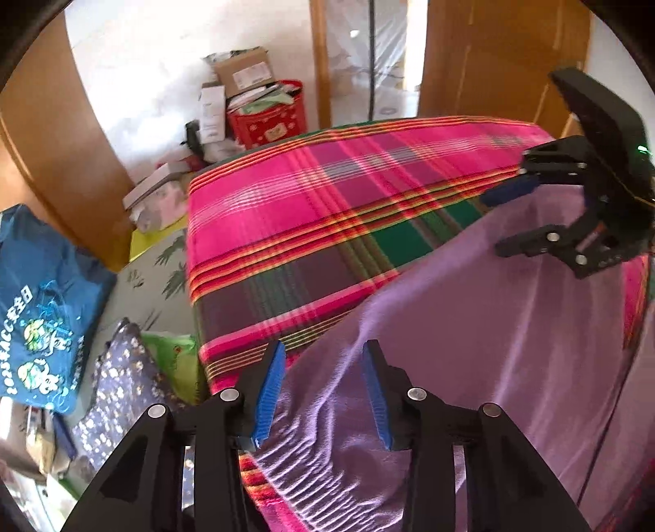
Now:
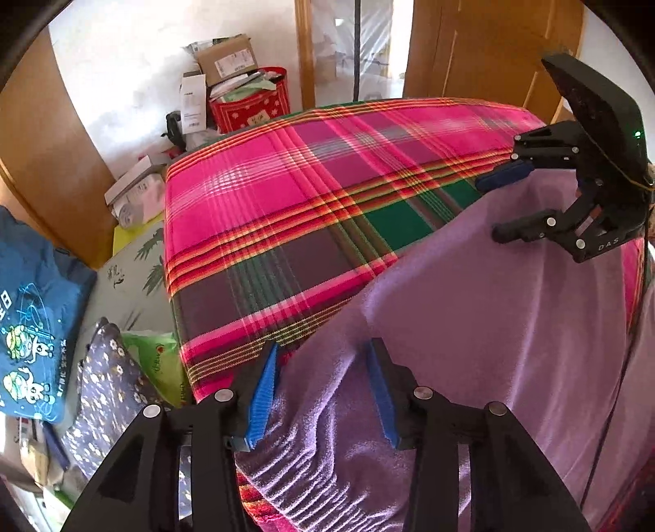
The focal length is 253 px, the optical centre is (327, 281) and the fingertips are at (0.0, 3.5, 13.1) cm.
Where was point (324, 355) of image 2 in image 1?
[326, 357]
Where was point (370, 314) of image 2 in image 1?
[370, 322]
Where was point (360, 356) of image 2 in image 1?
[358, 358]
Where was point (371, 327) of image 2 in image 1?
[370, 333]
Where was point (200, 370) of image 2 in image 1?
[218, 367]
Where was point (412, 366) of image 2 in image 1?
[406, 368]
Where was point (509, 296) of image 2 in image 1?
[507, 308]
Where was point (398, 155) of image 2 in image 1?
[405, 176]
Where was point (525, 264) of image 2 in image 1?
[525, 278]
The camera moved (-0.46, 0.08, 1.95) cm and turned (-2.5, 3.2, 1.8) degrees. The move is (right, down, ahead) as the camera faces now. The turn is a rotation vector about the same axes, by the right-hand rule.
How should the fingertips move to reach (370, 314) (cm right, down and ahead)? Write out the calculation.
Same point in image 1: (370, 322)
Lens distortion: small
Without the rotation = (370, 322) rotated by (2.5, -3.2, -1.8) degrees = (356, 309)
Parallax in x = 356 - 370 = -14 px
Pixels from centre = 356 - 327 = 29 px
Depth = (focal length * move right - pixels from centre * move ahead) / parallax = (253 * (-0.46) - 29 * 1.95) / (-14) = (-116.38 - 56.55) / (-14) = -172.93 / (-14) = 12.4 cm
Right of the camera = (x - centre x) * depth / focal length = (370 - 327) * 12.4 / 253 = 2.1 cm
Down from the camera = (y - centre y) * depth / focal length = (314 - 281) * 12.4 / 253 = 1.6 cm
Offset = (right, down, depth) - fingertips = (2.1, 1.6, 12.4) - (0.0, 3.5, 13.1) = (2.1, -1.9, -0.7) cm
Would the fingertips close on that exact spot? no
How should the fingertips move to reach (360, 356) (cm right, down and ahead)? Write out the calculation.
Same point in image 1: (358, 358)
Lens distortion: small
Without the rotation = (358, 358) rotated by (2.5, -3.2, -1.8) degrees = (346, 345)
Parallax in x = 346 - 360 = -14 px
Pixels from centre = 346 - 327 = 19 px
Depth = (focal length * move right - pixels from centre * move ahead) / parallax = (253 * (-0.46) - 19 * 1.95) / (-14) = (-116.38 - 37.05) / (-14) = -153.43 / (-14) = 11.0 cm
Right of the camera = (x - centre x) * depth / focal length = (360 - 327) * 11.0 / 253 = 1.4 cm
Down from the camera = (y - centre y) * depth / focal length = (356 - 281) * 11.0 / 253 = 3.3 cm
Offset = (right, down, depth) - fingertips = (1.4, 3.3, 11.0) - (0.0, 3.5, 13.1) = (1.4, -0.2, -2.1) cm
Would the fingertips close on that exact spot? yes
